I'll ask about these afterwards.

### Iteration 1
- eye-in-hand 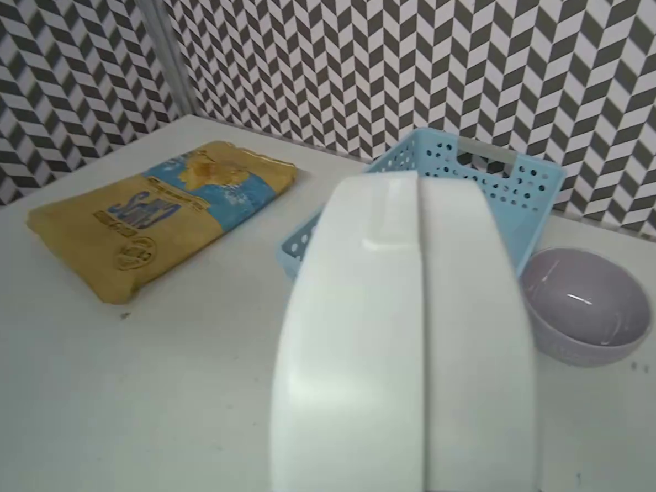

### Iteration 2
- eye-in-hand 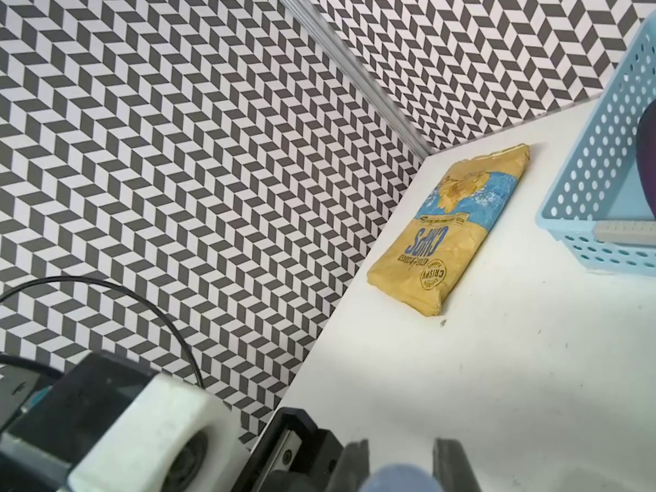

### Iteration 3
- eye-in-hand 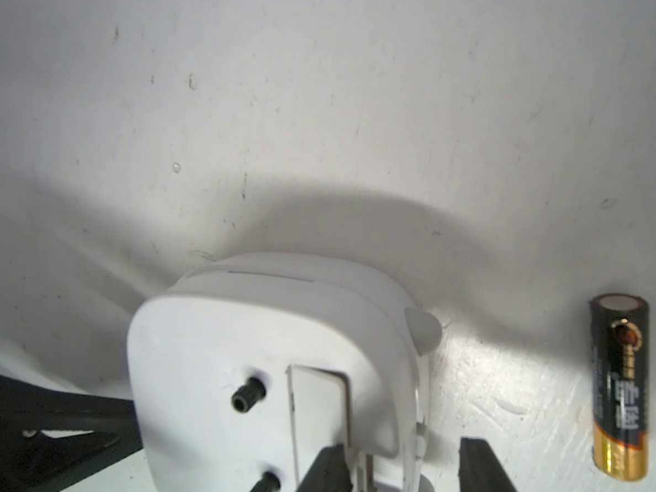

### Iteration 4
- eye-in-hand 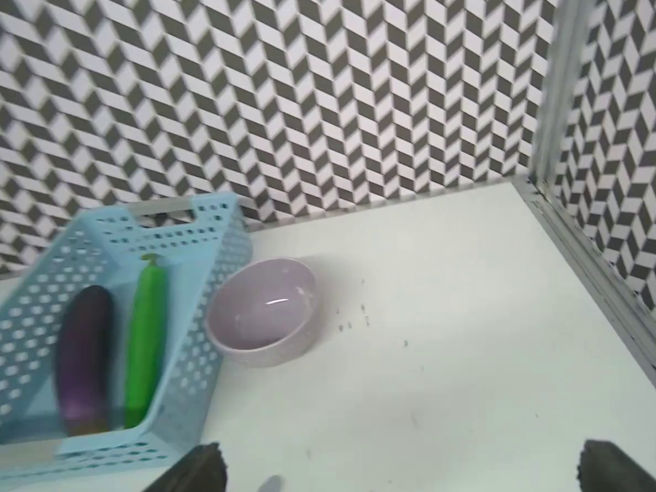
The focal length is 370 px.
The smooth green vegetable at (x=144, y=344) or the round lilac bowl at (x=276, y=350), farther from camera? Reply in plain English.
The farther one is the smooth green vegetable.
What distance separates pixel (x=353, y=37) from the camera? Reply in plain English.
I'd say 44.4 cm.
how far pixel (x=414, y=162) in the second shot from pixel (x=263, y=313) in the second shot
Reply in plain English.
Roughly 47.7 cm in a straight line.
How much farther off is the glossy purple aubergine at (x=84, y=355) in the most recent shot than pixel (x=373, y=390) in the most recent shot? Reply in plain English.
It's 6.0 cm farther away.
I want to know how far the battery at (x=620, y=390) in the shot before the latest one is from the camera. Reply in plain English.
9.2 cm.
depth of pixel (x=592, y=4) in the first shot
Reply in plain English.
Close to 34.6 cm.
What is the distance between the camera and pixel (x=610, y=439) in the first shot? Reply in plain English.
The camera is 27.3 cm from pixel (x=610, y=439) in the first shot.
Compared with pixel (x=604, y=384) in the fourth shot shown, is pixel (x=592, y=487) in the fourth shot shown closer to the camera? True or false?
True.
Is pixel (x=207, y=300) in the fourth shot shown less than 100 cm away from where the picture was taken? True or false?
True.
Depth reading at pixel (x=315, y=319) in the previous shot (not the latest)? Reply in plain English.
Close to 9.6 cm.
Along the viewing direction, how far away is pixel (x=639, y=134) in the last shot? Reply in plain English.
36.1 cm, roughly.
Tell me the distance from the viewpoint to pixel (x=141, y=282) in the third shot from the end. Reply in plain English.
Somewhere near 64.3 cm.
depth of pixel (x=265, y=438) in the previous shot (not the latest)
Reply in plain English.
Roughly 11.2 cm.
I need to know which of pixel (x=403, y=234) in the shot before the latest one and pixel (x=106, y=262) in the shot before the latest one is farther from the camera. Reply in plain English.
I think pixel (x=106, y=262) in the shot before the latest one.
